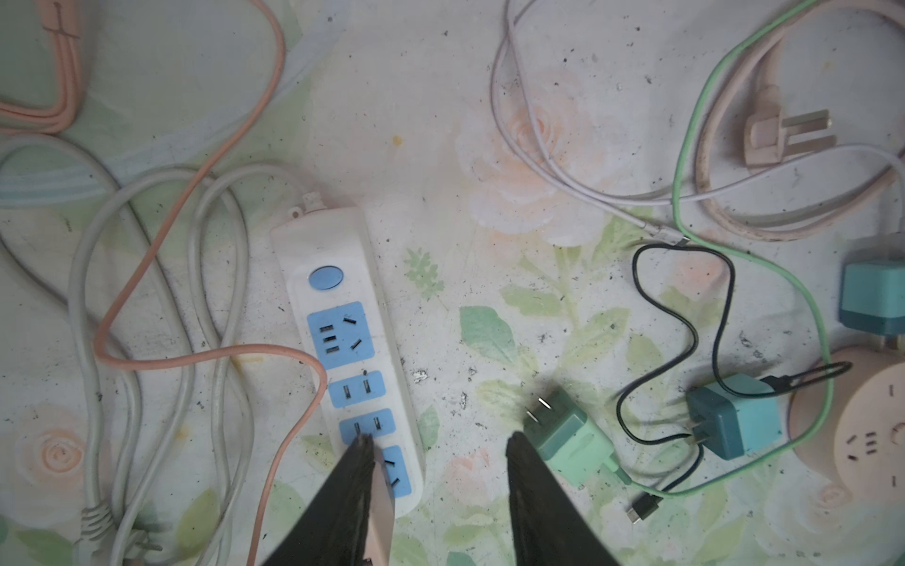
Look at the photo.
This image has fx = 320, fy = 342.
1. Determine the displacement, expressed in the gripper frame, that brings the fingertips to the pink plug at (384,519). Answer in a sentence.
To touch the pink plug at (384,519), the robot must shift its gripper 30 mm left, 105 mm down and 39 mm forward.
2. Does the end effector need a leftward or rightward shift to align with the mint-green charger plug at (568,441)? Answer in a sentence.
In this image, the mint-green charger plug at (568,441) sits on the gripper's right.
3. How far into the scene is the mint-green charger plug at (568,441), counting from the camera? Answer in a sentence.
The mint-green charger plug at (568,441) is at a depth of 210 mm.
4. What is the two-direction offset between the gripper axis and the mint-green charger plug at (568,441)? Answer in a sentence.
It's 86 mm right and 100 mm down in the gripper's frame.
